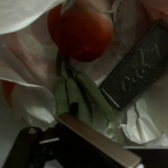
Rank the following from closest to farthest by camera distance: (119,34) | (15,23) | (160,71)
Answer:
(15,23)
(160,71)
(119,34)

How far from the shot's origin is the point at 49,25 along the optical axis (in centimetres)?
19.6

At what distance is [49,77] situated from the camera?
0.902 feet

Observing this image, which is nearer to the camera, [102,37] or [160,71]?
[102,37]

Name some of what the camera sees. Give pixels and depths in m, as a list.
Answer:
- duster [140, 68]: 0.225 m

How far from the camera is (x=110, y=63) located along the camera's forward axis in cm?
26.6

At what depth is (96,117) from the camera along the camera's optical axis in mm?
274

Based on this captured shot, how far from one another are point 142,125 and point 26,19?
19.3 centimetres

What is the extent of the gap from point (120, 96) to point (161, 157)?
0.160 metres

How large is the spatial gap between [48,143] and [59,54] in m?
0.145

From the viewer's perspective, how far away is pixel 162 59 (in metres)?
0.210

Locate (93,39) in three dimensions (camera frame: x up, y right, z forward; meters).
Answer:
(0.048, 0.011, 0.183)

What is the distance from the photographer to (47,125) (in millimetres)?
236

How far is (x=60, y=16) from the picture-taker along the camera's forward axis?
0.588 ft

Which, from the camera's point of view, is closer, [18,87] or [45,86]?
[18,87]

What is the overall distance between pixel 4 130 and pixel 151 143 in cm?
27.7

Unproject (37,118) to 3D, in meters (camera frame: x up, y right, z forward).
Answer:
(-0.048, -0.063, 0.237)

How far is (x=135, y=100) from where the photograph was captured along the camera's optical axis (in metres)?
0.249
